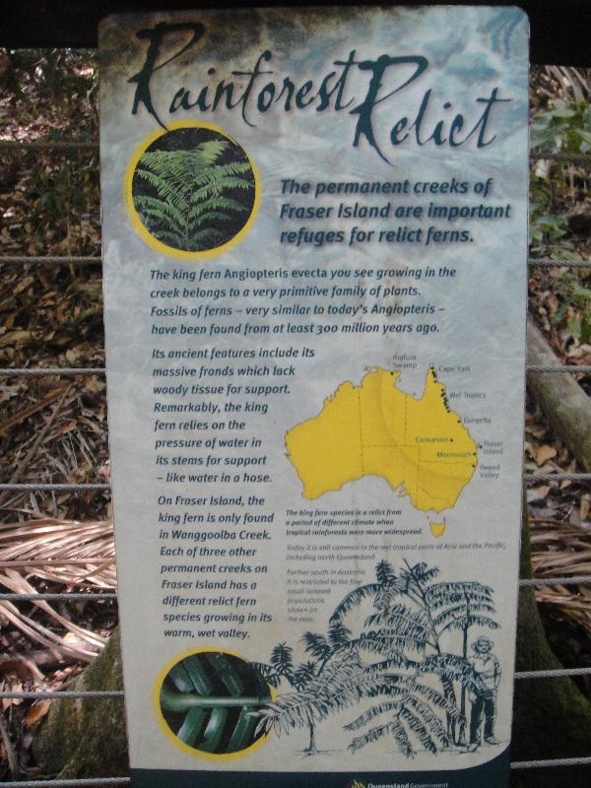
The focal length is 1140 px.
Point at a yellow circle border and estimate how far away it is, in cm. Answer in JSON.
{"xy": [141, 225], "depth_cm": 102.1}
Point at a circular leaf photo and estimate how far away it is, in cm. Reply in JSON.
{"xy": [192, 190], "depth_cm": 101.7}
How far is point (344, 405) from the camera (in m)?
1.03
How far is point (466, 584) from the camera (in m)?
1.06
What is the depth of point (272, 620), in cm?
106.3
